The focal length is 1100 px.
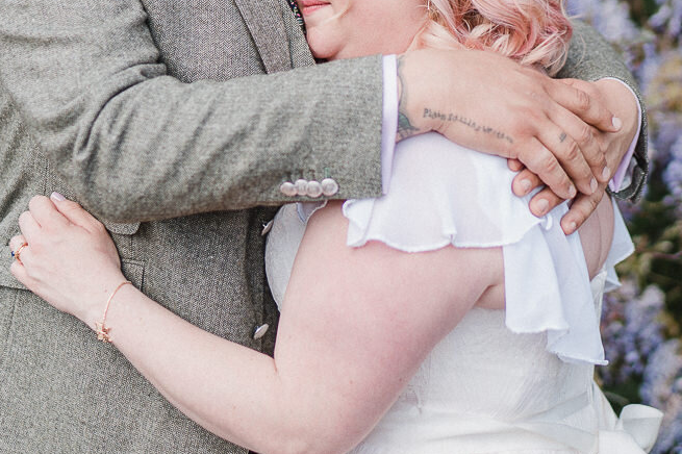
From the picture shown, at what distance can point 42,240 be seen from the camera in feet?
4.55

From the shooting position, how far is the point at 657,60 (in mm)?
3002

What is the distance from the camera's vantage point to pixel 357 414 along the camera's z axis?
4.33 ft

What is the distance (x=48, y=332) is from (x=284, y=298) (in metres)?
0.32

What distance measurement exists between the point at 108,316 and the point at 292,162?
0.32 m

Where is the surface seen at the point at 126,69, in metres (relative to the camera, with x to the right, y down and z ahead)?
(-0.24, -0.18, 1.22)

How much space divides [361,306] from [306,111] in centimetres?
24

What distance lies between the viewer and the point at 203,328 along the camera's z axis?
1.43 meters

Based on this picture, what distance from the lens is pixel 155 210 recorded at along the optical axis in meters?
1.24

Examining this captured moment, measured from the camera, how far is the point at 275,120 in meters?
1.18

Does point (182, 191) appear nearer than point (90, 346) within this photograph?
Yes

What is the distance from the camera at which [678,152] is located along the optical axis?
9.58ft

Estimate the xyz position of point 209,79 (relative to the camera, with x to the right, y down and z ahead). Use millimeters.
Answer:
(-164, -183, 1351)

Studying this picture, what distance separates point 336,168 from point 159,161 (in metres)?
0.19

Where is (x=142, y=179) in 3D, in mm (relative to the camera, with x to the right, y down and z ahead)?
(-220, -52, 1200)

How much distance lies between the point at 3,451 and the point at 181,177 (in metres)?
0.54

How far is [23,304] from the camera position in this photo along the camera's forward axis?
147cm

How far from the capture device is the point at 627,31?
2.92m

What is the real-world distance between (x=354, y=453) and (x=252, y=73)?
1.71 feet

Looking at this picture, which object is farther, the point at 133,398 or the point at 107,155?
the point at 133,398
